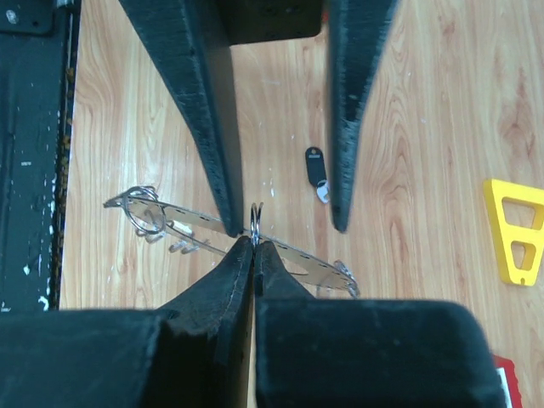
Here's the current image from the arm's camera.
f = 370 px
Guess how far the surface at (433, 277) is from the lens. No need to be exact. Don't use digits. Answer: forty-three centimetres
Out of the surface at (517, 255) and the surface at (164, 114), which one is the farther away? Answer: the surface at (517, 255)
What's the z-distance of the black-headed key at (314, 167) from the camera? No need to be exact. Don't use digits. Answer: forty-two centimetres
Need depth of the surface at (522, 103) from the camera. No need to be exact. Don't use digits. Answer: fifty centimetres
